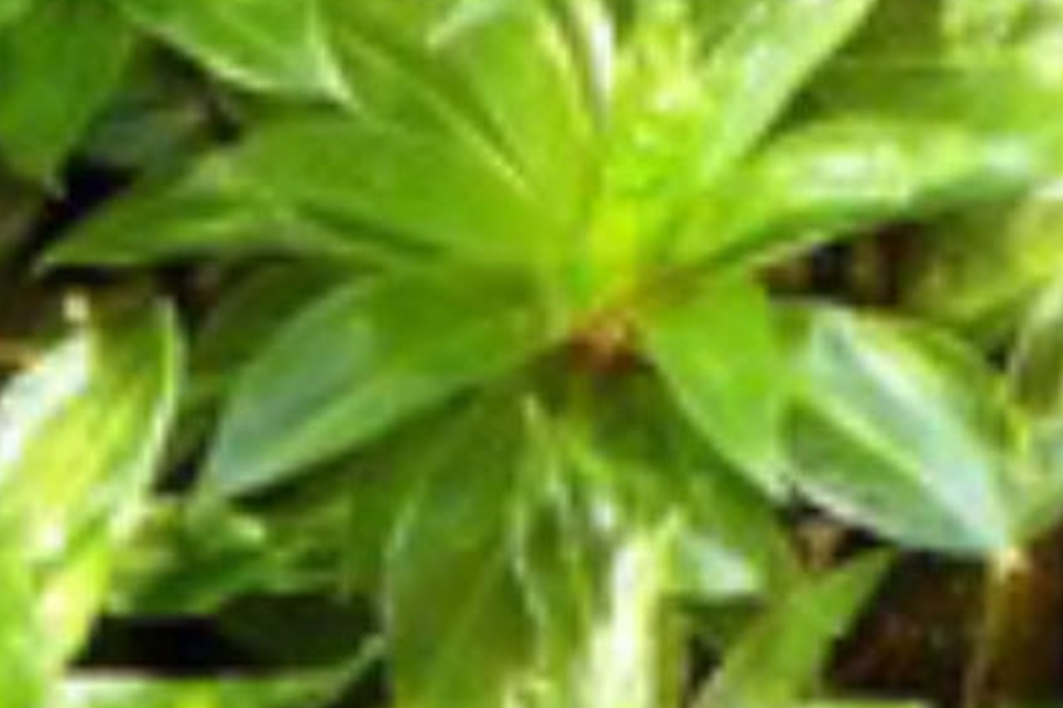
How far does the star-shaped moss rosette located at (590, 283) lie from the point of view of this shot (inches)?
3.8 inches

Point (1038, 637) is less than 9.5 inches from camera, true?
yes

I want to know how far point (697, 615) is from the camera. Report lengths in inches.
3.8 inches

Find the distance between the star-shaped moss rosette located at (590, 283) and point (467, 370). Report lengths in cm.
0.2 centimeters

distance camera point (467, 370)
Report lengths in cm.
9.7 centimeters

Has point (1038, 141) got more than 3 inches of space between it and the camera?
yes

